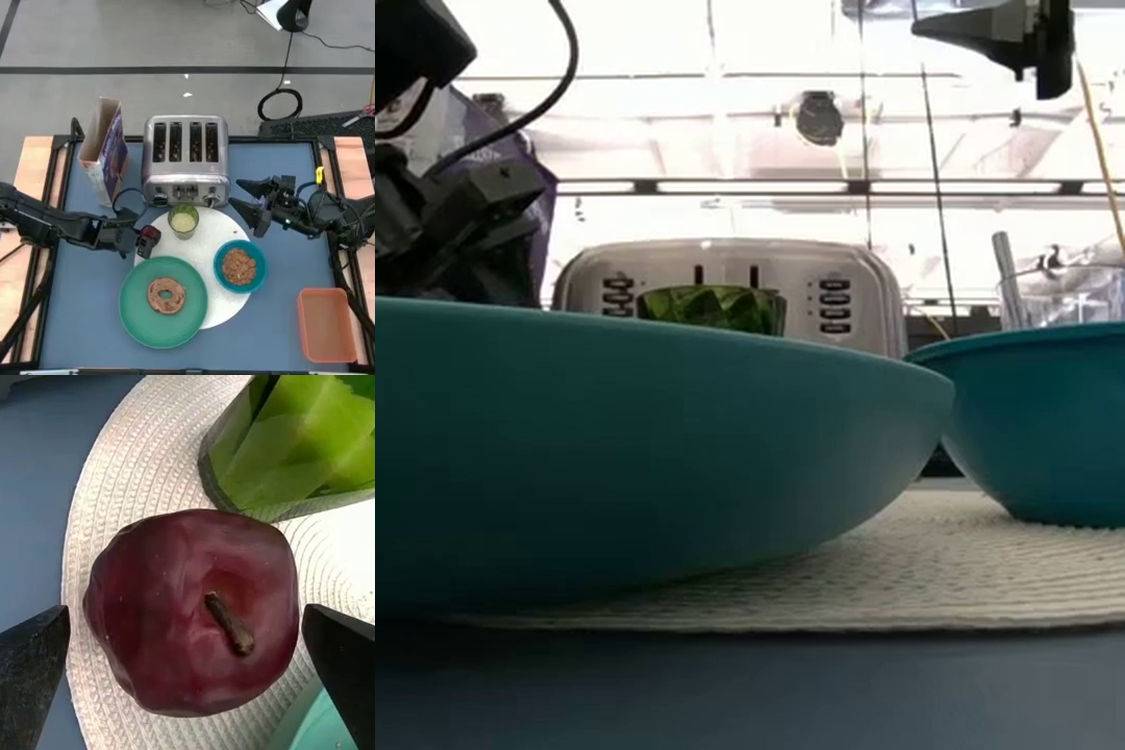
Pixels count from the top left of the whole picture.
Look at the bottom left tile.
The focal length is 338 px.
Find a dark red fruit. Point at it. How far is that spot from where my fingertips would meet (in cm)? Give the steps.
Where the fingertips would meet: at (185, 625), depth ≈ 11.0 cm
Dark red fruit: at (192, 614), depth ≈ 8.6 cm
Forward = object depth - fingertip depth = 8.6 - 11.0 = -2.4 cm
Right of the fingertips ≈ 0.0 cm
Down from the fingertips ≈ -0.7 cm
Straight-line distance = sqrt(forward^2 + right^2 + down^2) = sqrt((-2.4)^2 + 0.0^2 + (-0.7)^2) = 2.5 cm
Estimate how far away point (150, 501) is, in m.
0.17
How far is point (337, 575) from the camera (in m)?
0.21
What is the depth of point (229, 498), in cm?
17.2
